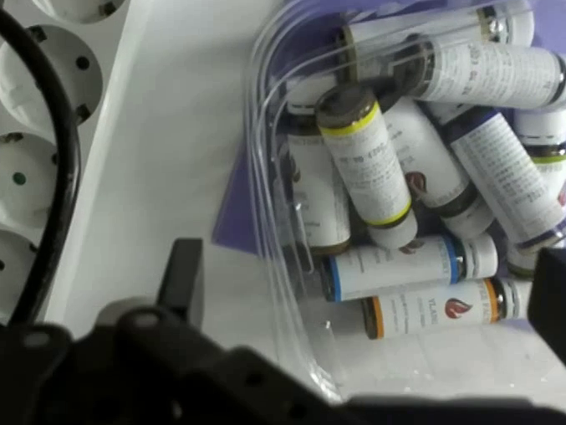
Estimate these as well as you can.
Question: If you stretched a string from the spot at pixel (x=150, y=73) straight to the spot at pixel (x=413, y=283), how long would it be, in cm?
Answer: Around 15.1cm.

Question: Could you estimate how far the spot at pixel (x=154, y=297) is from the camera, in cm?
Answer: The depth is 31.0cm.

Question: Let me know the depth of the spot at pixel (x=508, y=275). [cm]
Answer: Estimated at 28.9cm.

